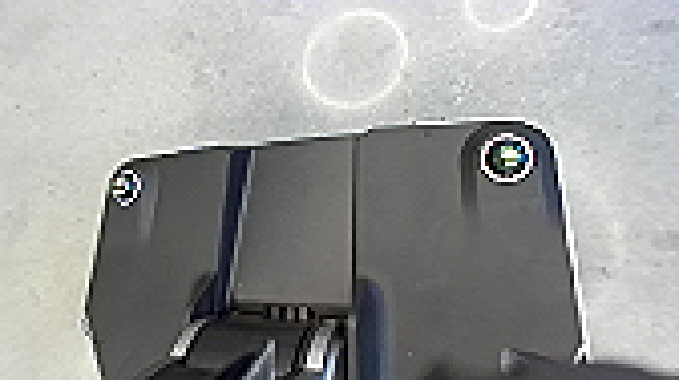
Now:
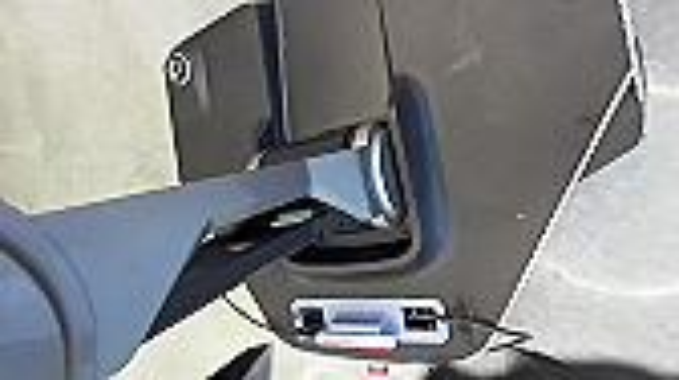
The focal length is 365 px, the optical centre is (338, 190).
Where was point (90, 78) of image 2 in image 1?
[17, 138]
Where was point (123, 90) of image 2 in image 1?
[51, 162]
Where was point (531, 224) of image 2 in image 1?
out of view
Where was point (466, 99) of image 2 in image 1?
[427, 322]
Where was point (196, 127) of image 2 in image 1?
[125, 255]
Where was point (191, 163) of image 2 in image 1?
[106, 297]
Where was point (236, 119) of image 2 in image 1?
[175, 262]
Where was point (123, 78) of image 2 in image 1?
[57, 150]
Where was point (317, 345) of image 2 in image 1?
out of view
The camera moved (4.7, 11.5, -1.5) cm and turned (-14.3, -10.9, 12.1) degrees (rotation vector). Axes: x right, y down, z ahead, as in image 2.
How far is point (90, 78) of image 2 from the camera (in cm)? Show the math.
Same point in image 1: (17, 138)
Lens distortion: small
With the camera's turn undone = (17, 138) rotated by (14.3, 10.9, -12.1) degrees = (101, 112)
Shift in y = 112 - 78 = 34 px
Pixels from centre = 112 - 190 = -78 px
Depth = (focal length · move down - pixels from centre · move ahead) / shift = (365 · 11.5 - (-78) · (-1.5)) / 34 = (4197.5 - 117) / 34 = 4080.5 / 34 = 120.0 cm
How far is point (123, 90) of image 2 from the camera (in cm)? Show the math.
Same point in image 1: (51, 162)
Lens distortion: small
With the camera's turn undone = (51, 162) rotated by (14.3, 10.9, -12.1) degrees = (135, 126)
Shift in y = 126 - 90 = 36 px
Pixels from centre = 126 - 190 = -64 px
Depth = (focal length · move down - pixels from centre · move ahead) / shift = (365 · 11.5 - (-64) · (-1.5)) / 36 = (4197.5 - 96) / 36 = 4101.5 / 36 = 113.9 cm
